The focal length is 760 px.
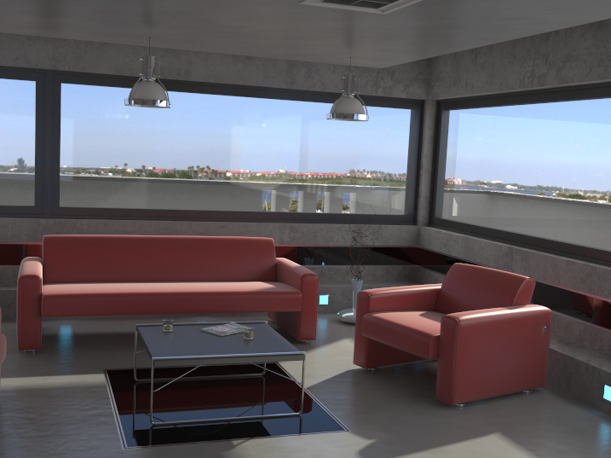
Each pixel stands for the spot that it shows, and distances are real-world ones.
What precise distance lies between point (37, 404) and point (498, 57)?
5305 millimetres

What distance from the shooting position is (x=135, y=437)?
454 cm

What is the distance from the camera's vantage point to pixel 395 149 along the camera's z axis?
9.00m

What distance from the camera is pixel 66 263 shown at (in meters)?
6.94

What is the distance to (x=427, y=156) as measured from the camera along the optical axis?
8977 millimetres

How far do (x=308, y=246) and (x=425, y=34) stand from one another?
3.66 metres

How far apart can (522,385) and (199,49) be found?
13.1 ft

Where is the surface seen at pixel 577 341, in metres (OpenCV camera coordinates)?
(2.28, 0.95, 6.33)

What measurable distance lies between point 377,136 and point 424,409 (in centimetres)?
430

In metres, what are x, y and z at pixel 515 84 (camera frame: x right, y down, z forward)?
(2.01, -1.38, 7.24)

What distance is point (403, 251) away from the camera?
9.01 meters

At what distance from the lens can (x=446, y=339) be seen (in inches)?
210

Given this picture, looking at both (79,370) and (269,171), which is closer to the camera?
(79,370)

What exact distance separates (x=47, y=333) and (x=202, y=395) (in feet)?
7.30

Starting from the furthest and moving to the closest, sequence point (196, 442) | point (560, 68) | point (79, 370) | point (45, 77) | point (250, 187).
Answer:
point (250, 187)
point (45, 77)
point (560, 68)
point (79, 370)
point (196, 442)

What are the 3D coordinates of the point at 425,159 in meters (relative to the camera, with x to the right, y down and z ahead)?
(1.43, -0.83, 8.97)

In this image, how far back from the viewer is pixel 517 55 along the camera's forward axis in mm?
7222

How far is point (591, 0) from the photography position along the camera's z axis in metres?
4.06

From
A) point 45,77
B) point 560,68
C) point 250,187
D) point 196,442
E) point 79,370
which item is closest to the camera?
point 196,442

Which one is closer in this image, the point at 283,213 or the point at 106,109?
the point at 106,109

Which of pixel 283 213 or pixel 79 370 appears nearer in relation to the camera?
pixel 79 370

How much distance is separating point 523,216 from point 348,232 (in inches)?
84.1

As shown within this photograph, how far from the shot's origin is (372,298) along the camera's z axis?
609cm
